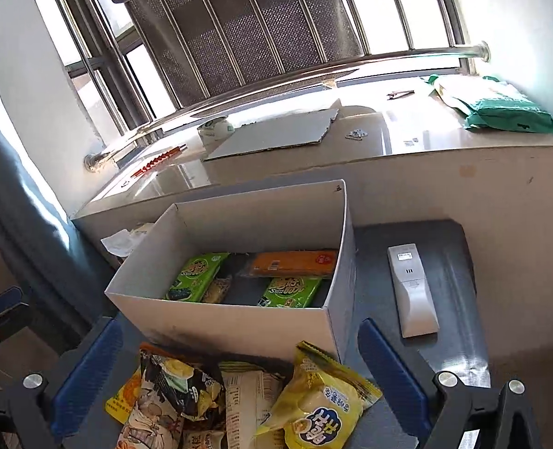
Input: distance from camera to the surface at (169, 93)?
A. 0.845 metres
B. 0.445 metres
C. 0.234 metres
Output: A
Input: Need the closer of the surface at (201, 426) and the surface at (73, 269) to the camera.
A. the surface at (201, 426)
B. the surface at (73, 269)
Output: A
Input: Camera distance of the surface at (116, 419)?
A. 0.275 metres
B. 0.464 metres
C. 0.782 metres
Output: A
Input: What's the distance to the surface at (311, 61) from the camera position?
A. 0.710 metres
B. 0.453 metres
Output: A
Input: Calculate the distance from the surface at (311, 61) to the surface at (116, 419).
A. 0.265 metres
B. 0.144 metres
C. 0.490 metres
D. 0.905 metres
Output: D
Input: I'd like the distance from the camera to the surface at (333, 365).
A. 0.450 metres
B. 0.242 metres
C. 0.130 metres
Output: B
